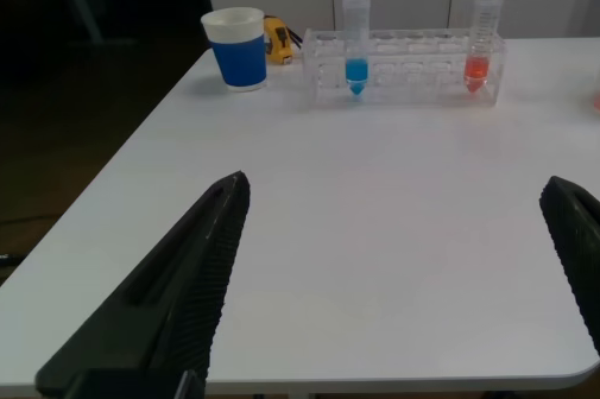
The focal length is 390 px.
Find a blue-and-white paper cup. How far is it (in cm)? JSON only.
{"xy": [232, 24], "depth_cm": 45.7}
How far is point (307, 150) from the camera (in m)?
0.41
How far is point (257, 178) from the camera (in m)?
0.37
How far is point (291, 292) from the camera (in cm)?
27.2
